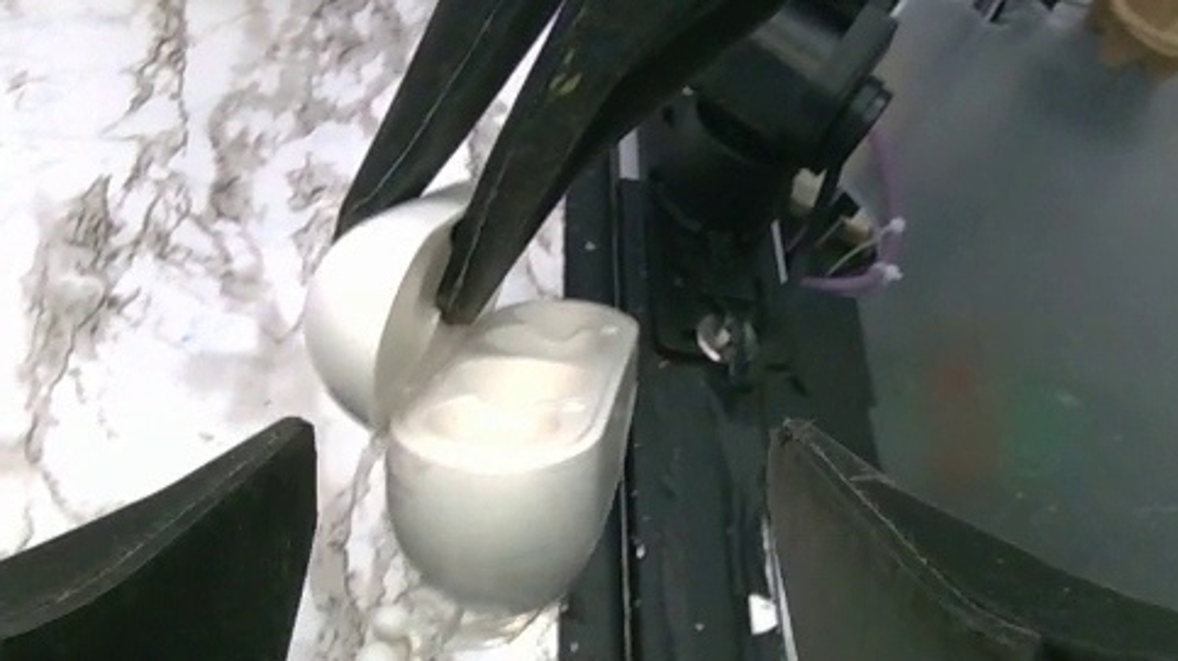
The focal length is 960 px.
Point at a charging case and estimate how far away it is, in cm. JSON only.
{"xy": [503, 413], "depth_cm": 11.0}
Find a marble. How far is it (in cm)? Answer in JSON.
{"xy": [79, 154], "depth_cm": 41.5}
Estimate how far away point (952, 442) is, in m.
0.464
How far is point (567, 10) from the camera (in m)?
0.107
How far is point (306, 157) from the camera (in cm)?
45.1
